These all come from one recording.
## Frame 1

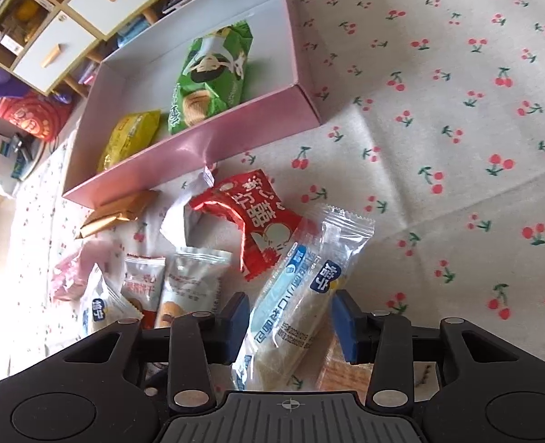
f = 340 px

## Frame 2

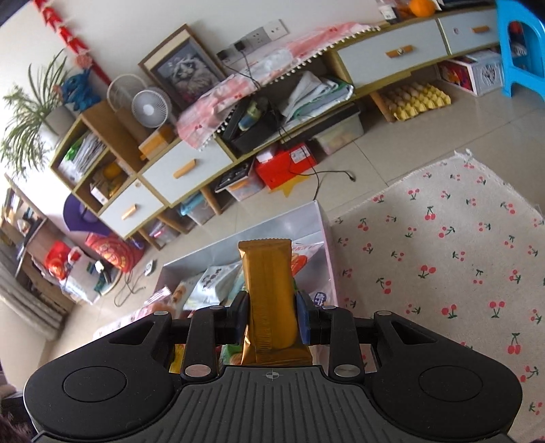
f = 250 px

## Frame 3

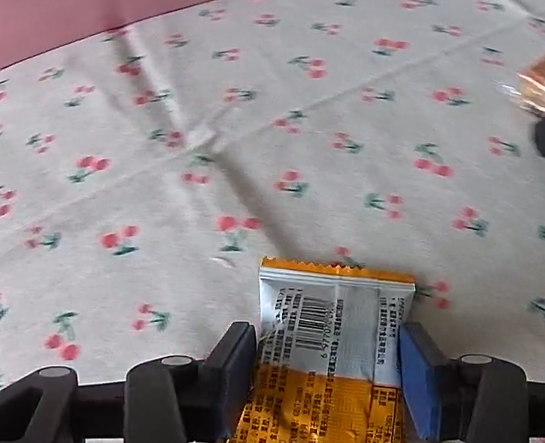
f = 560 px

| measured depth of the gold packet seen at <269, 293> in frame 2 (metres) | 0.119 |
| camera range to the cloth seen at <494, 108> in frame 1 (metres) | 0.165 |
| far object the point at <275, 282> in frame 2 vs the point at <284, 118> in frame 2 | point at <284, 118> in frame 2 |
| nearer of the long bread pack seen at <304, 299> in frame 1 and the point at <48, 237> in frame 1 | long bread pack seen at <304, 299> in frame 1 |
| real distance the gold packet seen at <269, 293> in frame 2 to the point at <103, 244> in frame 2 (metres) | 1.502 |
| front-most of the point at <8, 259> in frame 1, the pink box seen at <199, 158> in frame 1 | pink box seen at <199, 158> in frame 1 |
